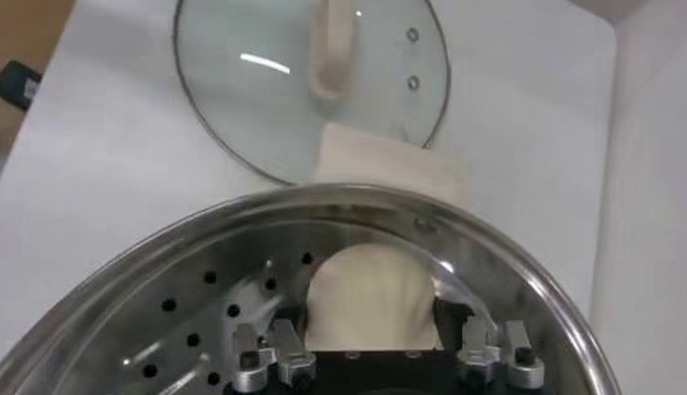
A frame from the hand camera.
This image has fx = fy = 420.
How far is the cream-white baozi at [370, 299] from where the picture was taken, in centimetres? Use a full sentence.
From the viewpoint of this photo, the cream-white baozi at [370, 299] is 23.0 centimetres away.
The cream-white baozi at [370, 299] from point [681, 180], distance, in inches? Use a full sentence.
In the real scene, the cream-white baozi at [370, 299] and point [681, 180] are separated by 16.5 inches, point to point.
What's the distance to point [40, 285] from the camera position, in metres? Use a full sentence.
Relative to the camera, point [40, 285] sits at a depth of 0.344 metres.
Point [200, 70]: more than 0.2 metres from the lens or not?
yes
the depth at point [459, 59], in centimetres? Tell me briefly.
Looking through the camera, point [459, 59] is about 48.6 centimetres away.
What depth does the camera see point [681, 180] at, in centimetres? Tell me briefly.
The range from the camera to point [681, 180] is 44.3 centimetres.
